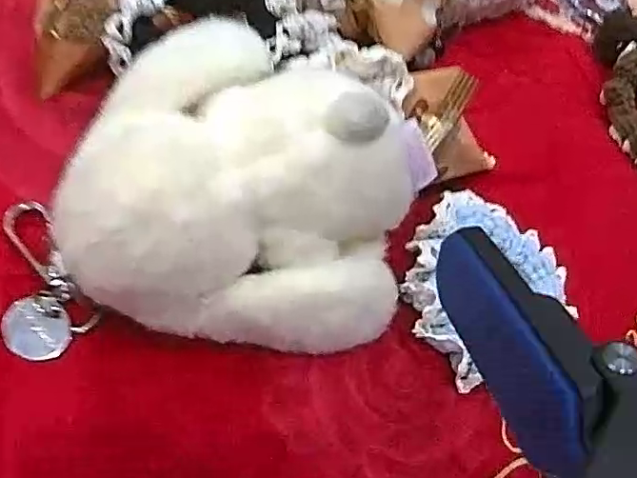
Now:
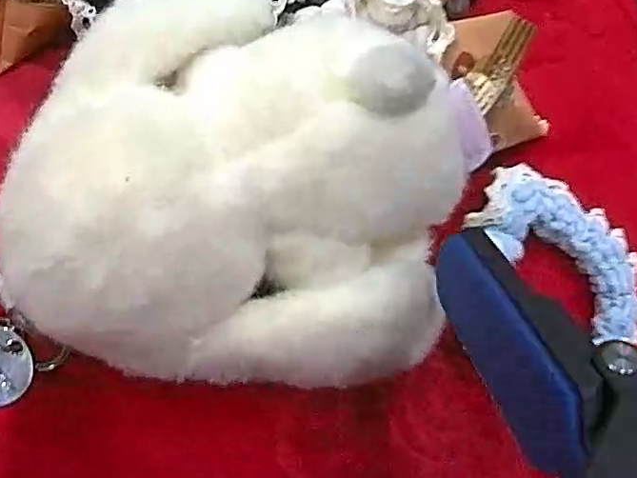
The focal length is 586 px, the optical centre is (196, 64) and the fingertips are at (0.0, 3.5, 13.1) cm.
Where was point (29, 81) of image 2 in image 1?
[71, 106]
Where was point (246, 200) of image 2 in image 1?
[245, 201]
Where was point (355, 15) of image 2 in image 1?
[335, 66]
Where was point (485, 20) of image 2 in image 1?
[439, 73]
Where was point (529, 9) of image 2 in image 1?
[486, 63]
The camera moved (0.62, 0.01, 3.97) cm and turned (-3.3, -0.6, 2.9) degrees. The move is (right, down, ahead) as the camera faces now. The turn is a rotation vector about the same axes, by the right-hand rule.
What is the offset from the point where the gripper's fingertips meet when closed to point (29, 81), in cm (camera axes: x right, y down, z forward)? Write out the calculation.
Match in image 1: (71, 106)
Lens distortion: small
Without the rotation = (71, 106) rotated by (3.3, 0.6, -2.9) degrees = (79, 78)
Shift in x = 79 - 29 = 50 px
Pixels from centre = 79 - 196 = -117 px
Depth = (focal length * move right - pixels from centre * move ahead) / shift = (586 * 0.62 - (-117) * 3.97) / 50 = (363.32 - (-464.49)) / 50 = 827.81 / 50 = 16.6 cm
Right of the camera = (x - centre x) * depth / focal length = (29 - 196) * 16.6 / 586 = -4.7 cm
Down from the camera = (y - centre y) * depth / focal length = (81 - 64) * 16.6 / 586 = 0.5 cm
Offset = (right, down, depth) - fingertips = (-4.7, 0.5, 16.6) - (0.0, 3.5, 13.1) = (-4.7, -3.0, 3.5) cm
Between the fingers? no
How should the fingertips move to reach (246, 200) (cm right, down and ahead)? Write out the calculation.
Match in image 1: (245, 201)
Lens distortion: small
Without the rotation = (245, 201) rotated by (3.3, 0.6, -2.9) degrees = (257, 163)
Shift in y = 163 - 200 = -37 px
Pixels from centre = 163 - 64 = 99 px
Depth = (focal length * move down - pixels from centre * move ahead) / shift = (586 * 0.01 - 99 * 3.97) / (-37) = (5.86 - 393.03) / (-37) = -387.17 / (-37) = 10.5 cm
Right of the camera = (x - centre x) * depth / focal length = (246 - 196) * 10.5 / 586 = 0.9 cm
Down from the camera = (y - centre y) * depth / focal length = (200 - 64) * 10.5 / 586 = 2.4 cm
Offset = (right, down, depth) - fingertips = (0.9, 2.4, 10.5) - (0.0, 3.5, 13.1) = (0.9, -1.1, -2.6) cm
Between the fingers? maybe
